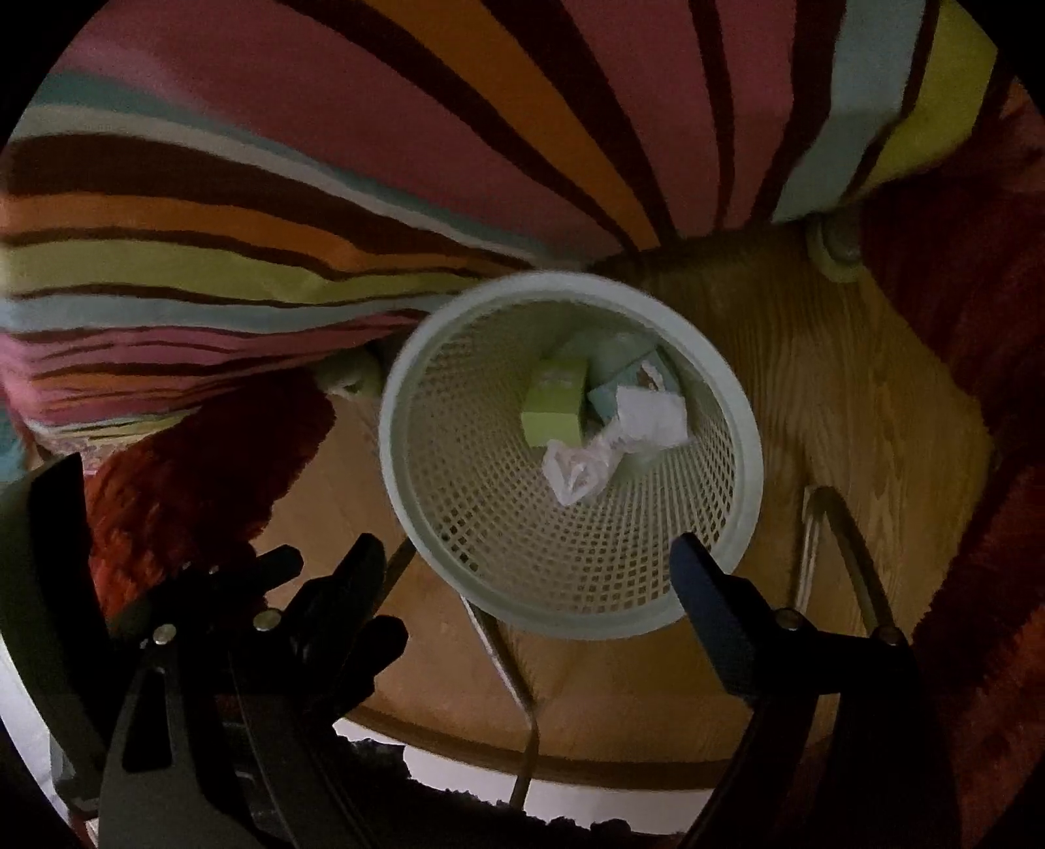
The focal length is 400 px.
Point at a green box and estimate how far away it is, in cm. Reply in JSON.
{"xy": [556, 407], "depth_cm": 37.5}
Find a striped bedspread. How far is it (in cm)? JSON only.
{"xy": [326, 195], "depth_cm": 9.4}
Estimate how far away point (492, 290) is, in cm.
21.1
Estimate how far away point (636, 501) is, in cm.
38.2
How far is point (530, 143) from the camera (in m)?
0.093
